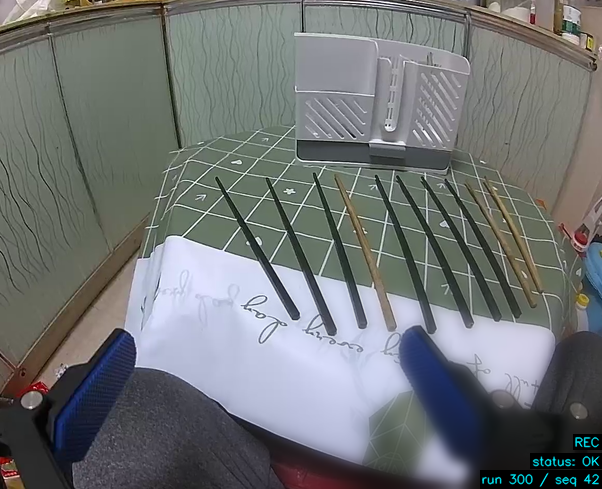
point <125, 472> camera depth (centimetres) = 12.4
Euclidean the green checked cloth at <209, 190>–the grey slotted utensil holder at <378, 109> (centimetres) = 25.1
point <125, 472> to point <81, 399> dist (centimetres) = 11.4
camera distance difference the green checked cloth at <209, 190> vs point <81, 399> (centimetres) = 32.9
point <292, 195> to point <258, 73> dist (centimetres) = 65.8
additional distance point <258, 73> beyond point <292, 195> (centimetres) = 46.6
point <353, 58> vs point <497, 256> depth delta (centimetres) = 5.1
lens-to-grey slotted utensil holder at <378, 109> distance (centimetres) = 39.8
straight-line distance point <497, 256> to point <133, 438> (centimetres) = 37.6
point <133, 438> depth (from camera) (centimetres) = 14.5
